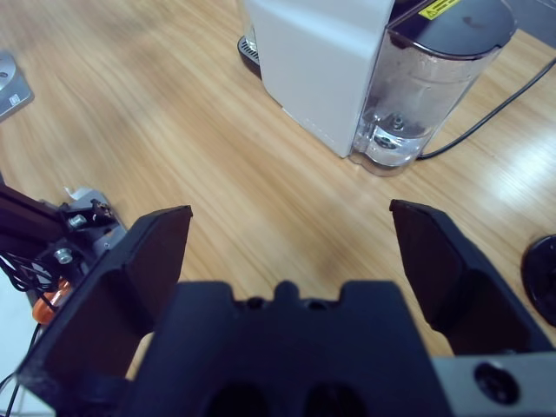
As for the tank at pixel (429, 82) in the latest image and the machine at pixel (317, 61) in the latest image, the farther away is the machine.
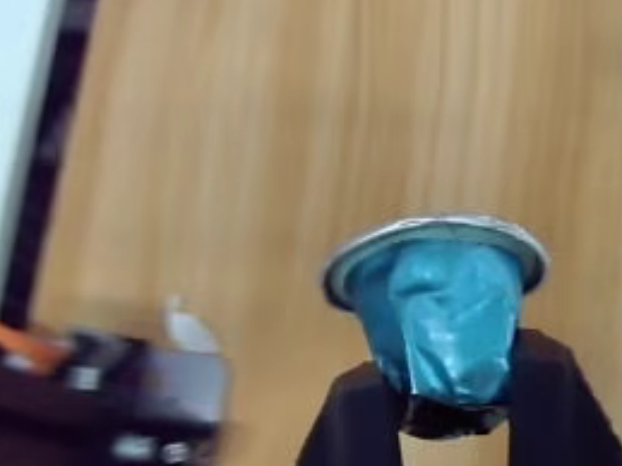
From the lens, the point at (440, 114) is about 0.439 metres away.
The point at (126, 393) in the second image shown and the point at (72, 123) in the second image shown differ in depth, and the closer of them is the point at (126, 393) in the second image shown.
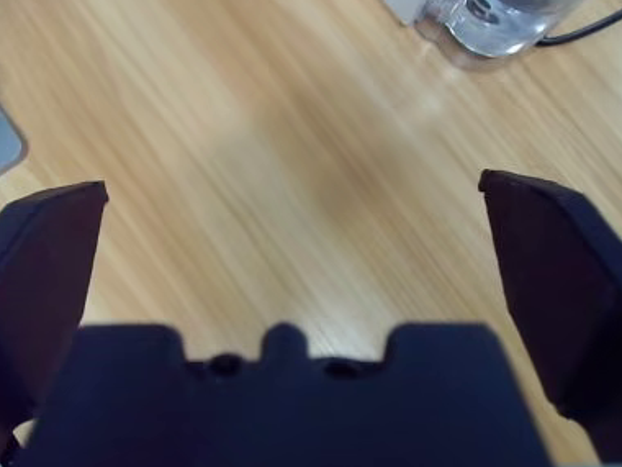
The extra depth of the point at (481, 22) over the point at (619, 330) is 0.223 metres.
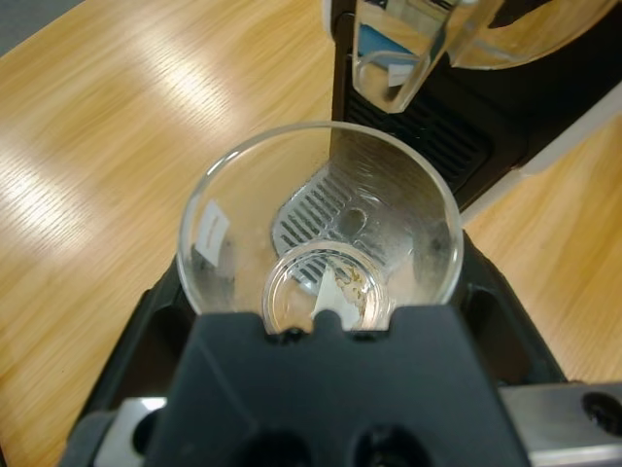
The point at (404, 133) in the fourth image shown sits 0.128 metres from the camera.
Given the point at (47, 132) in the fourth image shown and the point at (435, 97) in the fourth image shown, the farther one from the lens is the point at (47, 132) in the fourth image shown.
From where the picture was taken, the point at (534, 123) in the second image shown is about 0.430 metres away.
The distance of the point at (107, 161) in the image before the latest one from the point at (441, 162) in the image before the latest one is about 0.233 metres.
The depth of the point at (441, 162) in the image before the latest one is 0.344 metres.
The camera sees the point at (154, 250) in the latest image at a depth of 0.207 metres.
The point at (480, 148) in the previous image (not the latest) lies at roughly 0.347 metres from the camera.
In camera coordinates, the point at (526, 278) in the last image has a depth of 0.205 metres.
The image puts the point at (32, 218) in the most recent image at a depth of 0.213 metres.
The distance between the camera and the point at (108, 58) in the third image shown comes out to 0.336 metres.
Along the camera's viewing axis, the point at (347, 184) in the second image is 0.430 metres out.
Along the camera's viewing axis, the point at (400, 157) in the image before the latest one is 0.342 metres out.
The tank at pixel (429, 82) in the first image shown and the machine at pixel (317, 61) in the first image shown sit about 0.114 metres from each other.
